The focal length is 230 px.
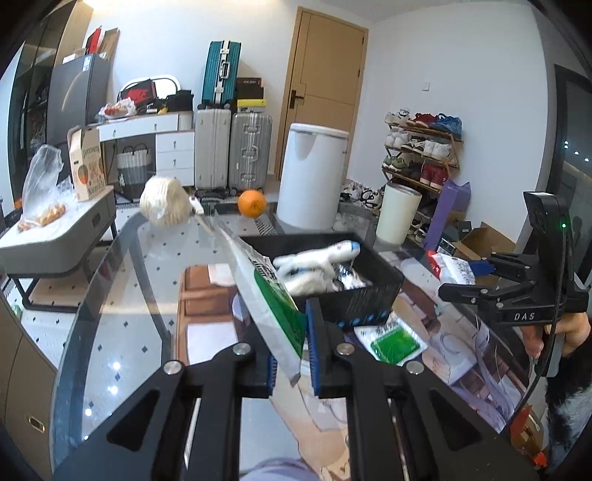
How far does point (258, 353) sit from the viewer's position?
7.6 cm

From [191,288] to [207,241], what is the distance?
0.439ft

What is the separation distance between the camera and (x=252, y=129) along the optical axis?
1.693 meters

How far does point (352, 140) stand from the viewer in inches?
98.86

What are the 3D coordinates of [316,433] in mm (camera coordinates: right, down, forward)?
(18, 160, 145)

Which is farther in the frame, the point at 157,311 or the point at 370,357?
the point at 157,311

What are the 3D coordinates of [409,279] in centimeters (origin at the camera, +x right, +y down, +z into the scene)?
(20.6, 6.0, 37.0)

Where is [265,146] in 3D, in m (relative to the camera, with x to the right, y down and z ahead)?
(-0.252, -0.859, 1.829)

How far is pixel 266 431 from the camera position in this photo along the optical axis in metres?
0.142

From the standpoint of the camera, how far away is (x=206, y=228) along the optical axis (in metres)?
0.440

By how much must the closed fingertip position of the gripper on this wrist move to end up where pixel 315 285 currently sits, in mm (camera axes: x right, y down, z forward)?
(20, 4, 93)

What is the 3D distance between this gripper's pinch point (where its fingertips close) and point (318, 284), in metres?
0.098

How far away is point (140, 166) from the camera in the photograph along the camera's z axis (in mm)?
1545

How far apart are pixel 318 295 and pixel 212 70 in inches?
77.23

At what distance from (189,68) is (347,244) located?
2.337m

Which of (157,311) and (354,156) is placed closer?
(157,311)

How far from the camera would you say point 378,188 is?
2.241m

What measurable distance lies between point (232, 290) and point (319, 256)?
123 mm

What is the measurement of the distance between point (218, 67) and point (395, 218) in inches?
72.40

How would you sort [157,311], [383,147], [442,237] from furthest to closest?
[383,147] → [442,237] → [157,311]

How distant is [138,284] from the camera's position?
27.0cm

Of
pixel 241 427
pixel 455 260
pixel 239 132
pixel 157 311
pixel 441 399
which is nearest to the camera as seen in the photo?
pixel 441 399

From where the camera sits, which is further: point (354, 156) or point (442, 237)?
point (354, 156)

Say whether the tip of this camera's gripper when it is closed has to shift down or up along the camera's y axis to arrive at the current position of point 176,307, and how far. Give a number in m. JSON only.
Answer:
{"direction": "down", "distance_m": 0.042}

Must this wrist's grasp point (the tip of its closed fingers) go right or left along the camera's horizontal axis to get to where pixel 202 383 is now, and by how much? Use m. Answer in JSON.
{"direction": "left", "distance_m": 0.031}

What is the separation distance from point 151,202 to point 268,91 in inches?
84.93

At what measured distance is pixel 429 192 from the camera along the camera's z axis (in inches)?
61.05
